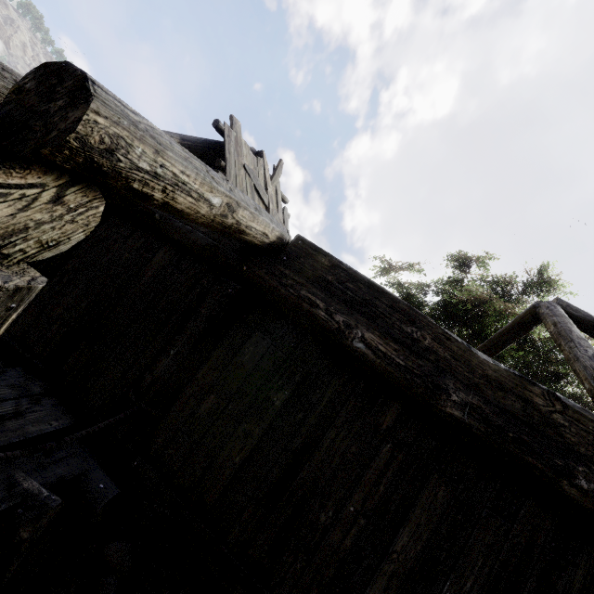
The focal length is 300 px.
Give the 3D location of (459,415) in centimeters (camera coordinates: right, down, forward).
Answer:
(146, 106, 266)

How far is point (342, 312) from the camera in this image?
3.06m

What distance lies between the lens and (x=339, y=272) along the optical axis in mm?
3230

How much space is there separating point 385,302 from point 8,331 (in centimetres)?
458

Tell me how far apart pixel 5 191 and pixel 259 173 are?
8.24 meters

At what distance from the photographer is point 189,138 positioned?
7152mm

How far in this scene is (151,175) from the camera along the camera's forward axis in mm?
1516

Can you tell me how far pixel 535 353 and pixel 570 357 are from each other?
10779mm

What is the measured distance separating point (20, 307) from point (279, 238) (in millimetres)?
2324

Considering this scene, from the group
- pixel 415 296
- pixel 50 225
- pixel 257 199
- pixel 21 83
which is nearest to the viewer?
pixel 21 83

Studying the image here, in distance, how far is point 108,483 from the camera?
2824mm

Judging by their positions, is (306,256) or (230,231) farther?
(306,256)

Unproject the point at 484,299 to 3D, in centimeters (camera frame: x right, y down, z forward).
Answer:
(736, 9, 1162)

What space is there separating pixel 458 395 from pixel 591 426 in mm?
1103

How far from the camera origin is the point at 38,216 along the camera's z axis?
55.0 inches

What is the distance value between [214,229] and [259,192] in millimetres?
6488

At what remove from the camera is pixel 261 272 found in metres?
3.20

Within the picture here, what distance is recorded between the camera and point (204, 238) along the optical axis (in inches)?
135

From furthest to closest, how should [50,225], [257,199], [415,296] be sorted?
[415,296]
[257,199]
[50,225]

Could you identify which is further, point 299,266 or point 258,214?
point 299,266

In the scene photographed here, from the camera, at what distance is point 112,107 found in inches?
49.1

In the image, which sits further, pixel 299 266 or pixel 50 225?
pixel 299 266

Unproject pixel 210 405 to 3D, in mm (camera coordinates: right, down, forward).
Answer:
(-893, 1112, 3055)
